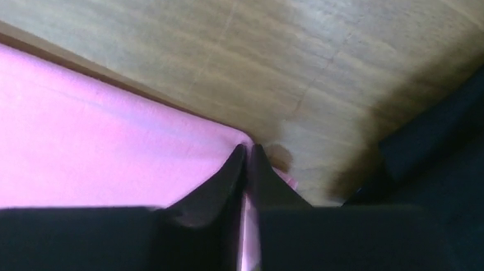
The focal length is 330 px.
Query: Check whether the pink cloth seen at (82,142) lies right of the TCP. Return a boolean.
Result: False
